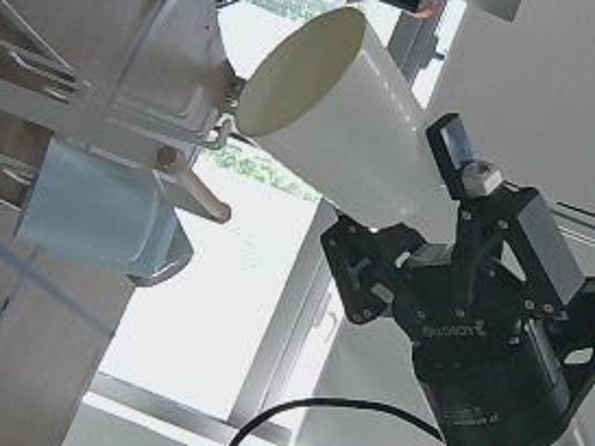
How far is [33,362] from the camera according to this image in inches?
44.56

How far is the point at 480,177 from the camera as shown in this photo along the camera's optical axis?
502 millimetres

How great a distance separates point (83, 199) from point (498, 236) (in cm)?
32.7

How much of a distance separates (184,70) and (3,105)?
21.18 inches

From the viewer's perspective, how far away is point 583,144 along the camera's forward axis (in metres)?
2.728

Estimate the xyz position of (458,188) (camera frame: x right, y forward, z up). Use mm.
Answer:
(82, 511, 18)

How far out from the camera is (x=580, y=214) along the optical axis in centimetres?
138.9

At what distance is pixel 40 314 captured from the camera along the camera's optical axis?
110.0 cm

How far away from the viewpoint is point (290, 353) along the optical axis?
108.55 inches

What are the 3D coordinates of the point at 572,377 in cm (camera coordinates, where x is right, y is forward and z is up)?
(15.4, 55.5, -8.7)

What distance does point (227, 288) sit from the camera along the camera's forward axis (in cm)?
283.8

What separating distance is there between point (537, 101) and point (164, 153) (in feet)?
7.280

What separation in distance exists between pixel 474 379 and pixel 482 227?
0.085 meters

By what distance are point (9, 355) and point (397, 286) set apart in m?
0.610

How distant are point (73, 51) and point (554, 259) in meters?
0.560

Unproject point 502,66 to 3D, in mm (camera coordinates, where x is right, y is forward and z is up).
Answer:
(568, 2795, 437)

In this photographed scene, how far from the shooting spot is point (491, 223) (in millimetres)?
505

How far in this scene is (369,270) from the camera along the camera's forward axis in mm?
582
